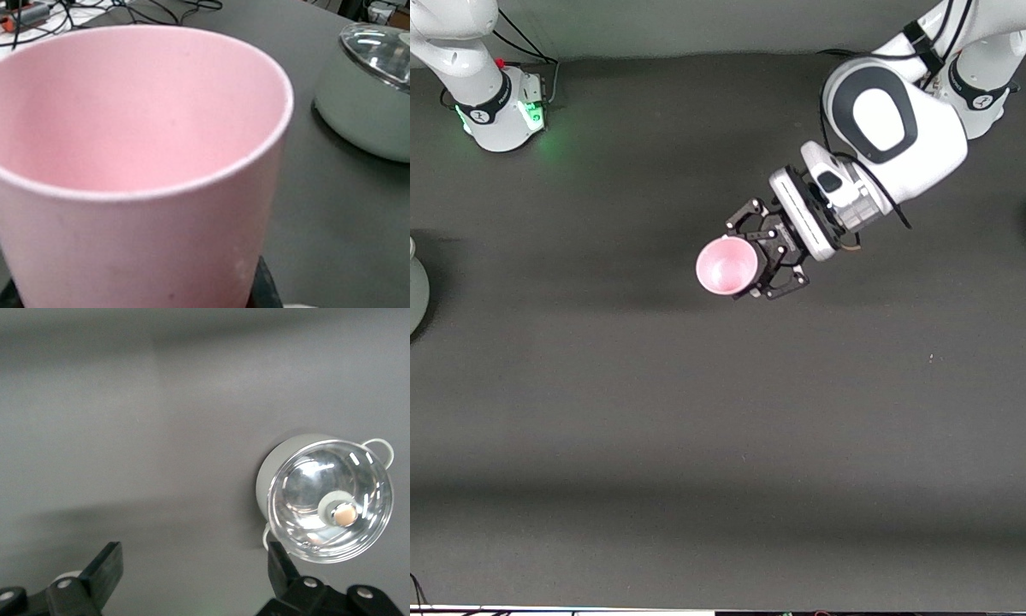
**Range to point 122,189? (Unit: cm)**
15.1 cm

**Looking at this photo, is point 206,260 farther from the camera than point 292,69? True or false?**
false

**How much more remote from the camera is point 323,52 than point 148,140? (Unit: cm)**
92.7 cm

